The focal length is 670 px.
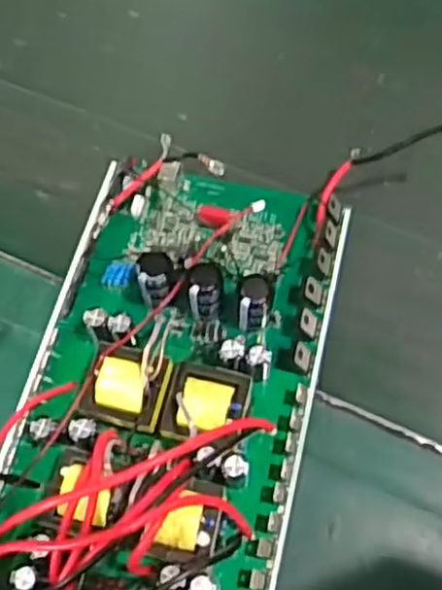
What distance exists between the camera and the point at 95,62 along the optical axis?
55.4 cm

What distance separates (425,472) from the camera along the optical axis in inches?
15.93

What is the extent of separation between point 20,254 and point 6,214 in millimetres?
39

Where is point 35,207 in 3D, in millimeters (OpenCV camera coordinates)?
(-138, -65, 499)

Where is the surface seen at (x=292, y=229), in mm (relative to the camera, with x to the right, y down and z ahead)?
(51, -46, 476)

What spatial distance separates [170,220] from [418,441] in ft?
0.745

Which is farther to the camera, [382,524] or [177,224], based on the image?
[177,224]

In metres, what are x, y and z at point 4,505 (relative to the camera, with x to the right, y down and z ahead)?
(-0.132, 0.129, 0.403)

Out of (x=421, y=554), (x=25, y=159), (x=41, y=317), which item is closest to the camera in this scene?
(x=421, y=554)

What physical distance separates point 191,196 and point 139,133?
0.072 metres

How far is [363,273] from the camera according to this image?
47.2cm

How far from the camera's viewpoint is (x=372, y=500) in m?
0.404

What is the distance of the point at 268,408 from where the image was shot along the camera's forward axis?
0.424 m

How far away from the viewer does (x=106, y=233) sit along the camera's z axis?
0.479 metres

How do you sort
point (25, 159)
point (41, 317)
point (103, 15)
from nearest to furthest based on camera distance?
1. point (41, 317)
2. point (25, 159)
3. point (103, 15)

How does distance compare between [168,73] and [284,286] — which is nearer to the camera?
[284,286]

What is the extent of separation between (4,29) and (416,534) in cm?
51.3

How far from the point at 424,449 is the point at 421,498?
29 mm

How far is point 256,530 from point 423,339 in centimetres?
16.9

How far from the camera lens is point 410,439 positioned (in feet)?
1.364

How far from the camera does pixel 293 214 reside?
47.9 centimetres

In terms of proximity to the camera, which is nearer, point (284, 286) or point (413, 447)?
point (413, 447)

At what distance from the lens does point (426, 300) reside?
1.495 ft
